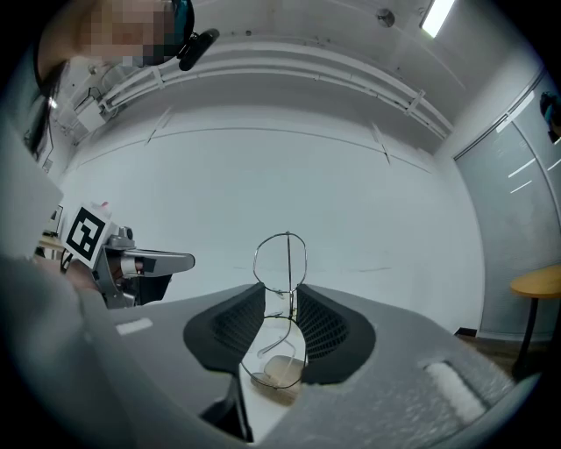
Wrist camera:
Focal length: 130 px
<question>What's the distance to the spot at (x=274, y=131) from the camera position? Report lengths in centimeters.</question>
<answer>Depth: 96.8 centimeters.</answer>
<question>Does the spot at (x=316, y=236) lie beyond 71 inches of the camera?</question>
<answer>No</answer>
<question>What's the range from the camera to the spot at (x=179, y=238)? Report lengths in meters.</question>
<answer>Estimated at 0.680 meters.</answer>
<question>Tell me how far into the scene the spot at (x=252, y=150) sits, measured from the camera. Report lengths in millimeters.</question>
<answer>894 millimeters.</answer>
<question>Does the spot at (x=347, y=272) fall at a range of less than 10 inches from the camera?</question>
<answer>No</answer>
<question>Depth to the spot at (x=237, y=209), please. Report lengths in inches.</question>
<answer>About 30.0 inches from the camera.</answer>
